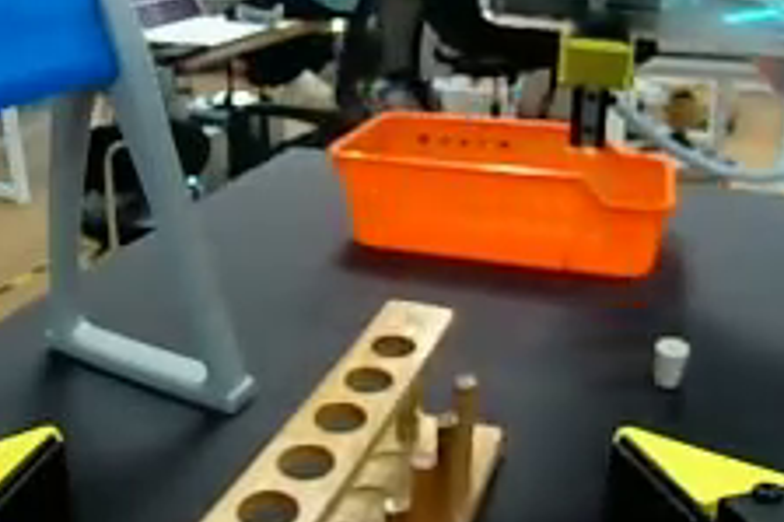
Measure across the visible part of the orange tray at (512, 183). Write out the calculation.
Actual span ≈ 28.0 cm
Edges: (338, 173), (672, 211)
Span in pixels = sqrt((672 - 338)^2 + (211 - 173)^2) = 336 px
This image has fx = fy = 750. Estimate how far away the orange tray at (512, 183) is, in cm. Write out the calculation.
Distance from the camera = focal length * actual span / span in pixels = 750 * 28.0 / 336 = 62.5 cm
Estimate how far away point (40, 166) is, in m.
3.656
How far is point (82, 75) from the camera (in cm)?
37.1
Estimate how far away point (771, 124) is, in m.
3.713
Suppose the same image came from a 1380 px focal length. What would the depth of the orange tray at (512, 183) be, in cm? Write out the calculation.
Distance from the camera = focal length * actual span / span in pixels = 1380 * 28.0 / 336 = 115.0 cm
